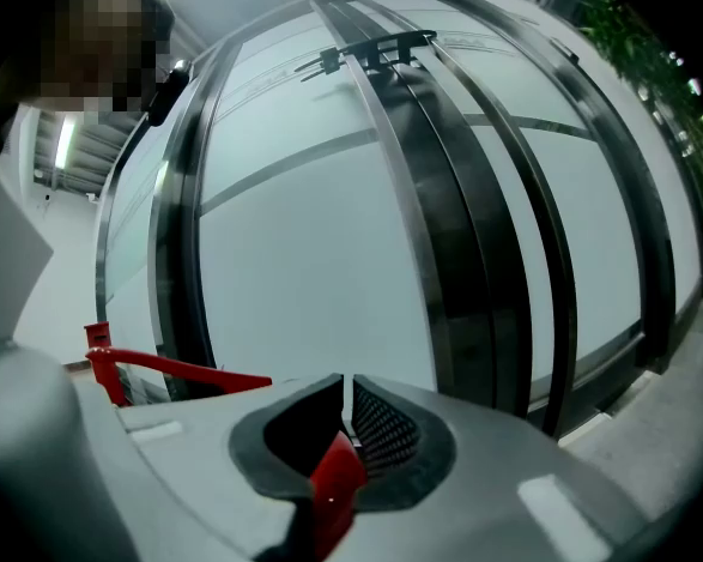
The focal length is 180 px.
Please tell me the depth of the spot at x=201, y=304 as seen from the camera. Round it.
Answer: Approximately 44 centimetres
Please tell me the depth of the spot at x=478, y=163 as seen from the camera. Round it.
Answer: Approximately 31 centimetres
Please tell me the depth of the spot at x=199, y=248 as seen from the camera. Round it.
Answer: Approximately 46 centimetres
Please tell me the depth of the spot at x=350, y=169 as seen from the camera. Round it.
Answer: Approximately 37 centimetres
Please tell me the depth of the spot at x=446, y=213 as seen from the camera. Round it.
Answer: Approximately 32 centimetres
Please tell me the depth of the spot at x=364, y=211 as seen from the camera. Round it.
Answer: Approximately 35 centimetres
